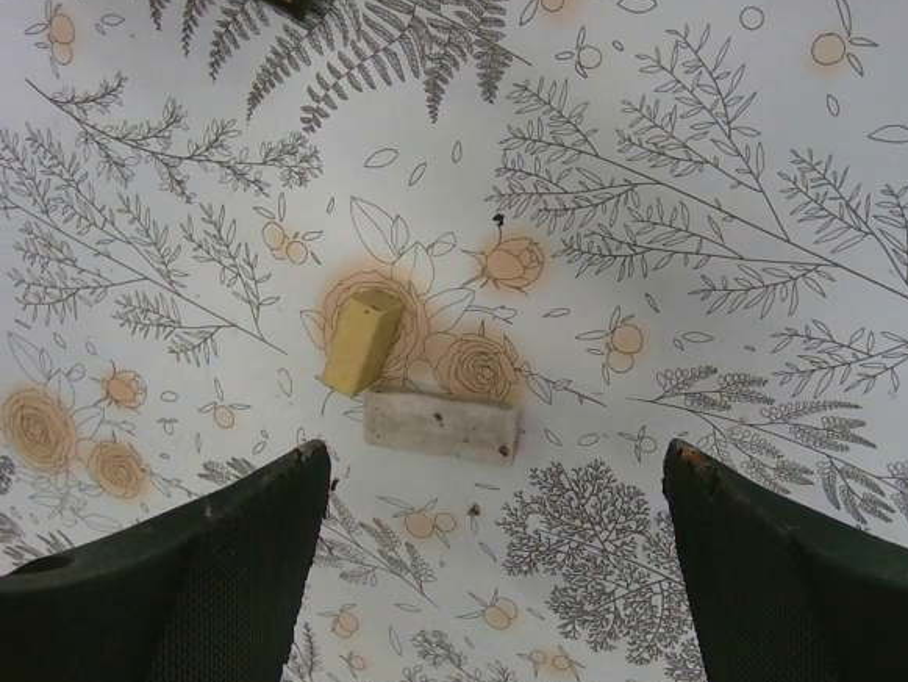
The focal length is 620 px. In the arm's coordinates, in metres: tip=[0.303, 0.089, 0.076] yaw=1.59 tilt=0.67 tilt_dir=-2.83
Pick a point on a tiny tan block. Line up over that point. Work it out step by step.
Tiny tan block: pixel (369, 313)
Spot straight below the gripper: (540, 387)
Gap right in the picture ≈ -0.050 m
Gap up in the picture ≈ 0.027 m
Picture right, in the arm's axes = (cos(yaw), sin(yaw)) = (cos(1.59), sin(1.59)) = (-0.019, 1.000)
Picture up, in the arm's axes = (-sin(yaw), cos(yaw)) = (-1.000, -0.019)
Move = gap right × picture right + gap up × picture up = -0.050 × (-0.019, 1.000) + 0.027 × (-1.000, -0.019) = (-0.026, -0.051) m
New position = tip + move = (0.303, 0.089) + (-0.026, -0.051) = (0.277, 0.038) m
Length of the move = √((-0.026)² + (-0.051)²) = 0.057 m
Lined up before moving (within 0.02 m)? 0.057 ≥ 0.02, so no
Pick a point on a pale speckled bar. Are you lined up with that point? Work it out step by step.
Pale speckled bar: pixel (403, 421)
Spot straight below the gripper: (540, 387)
Gap right in the picture ≈ -0.045 m
Gap up in the picture ≈ -0.012 m
Picture right, in the arm's axes = (cos(yaw), sin(yaw)) = (cos(1.59), sin(1.59)) = (-0.019, 1.000)
Picture up, in the arm's axes = (-sin(yaw), cos(yaw)) = (-1.000, -0.019)
Move = gap right × picture right + gap up × picture up = -0.045 × (-0.019, 1.000) + (-0.012) × (-1.000, -0.019) = (0.013, -0.045) m
New position = tip + move = (0.303, 0.089) + (0.013, -0.045) = (0.316, 0.044) m
Length of the move = √(0.013² + (-0.045)²) = 0.047 m
Lined up (within 0.02 m)? 0.047 ≥ 0.02, so no
